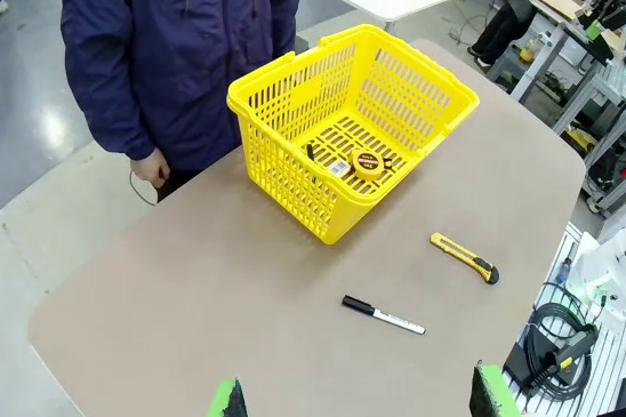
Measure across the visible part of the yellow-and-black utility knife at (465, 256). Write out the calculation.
Physical span ≈ 14.0 cm
Endpoints: (434, 234), (497, 279)
Apparent span = √((497 - 434)² + (279 - 234)²) = 77 px
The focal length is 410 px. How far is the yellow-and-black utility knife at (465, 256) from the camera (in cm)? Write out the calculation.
Distance from the camera = focal length · physical span / apparent span = 410 · 14.0 / 77 = 74.5 cm
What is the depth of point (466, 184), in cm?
80.5
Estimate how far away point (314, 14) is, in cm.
250.2
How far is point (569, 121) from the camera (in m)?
2.035
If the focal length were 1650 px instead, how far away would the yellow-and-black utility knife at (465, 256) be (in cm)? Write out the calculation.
Distance from the camera = focal length · physical span / apparent span = 1650 · 14.0 / 77 = 300.0 cm
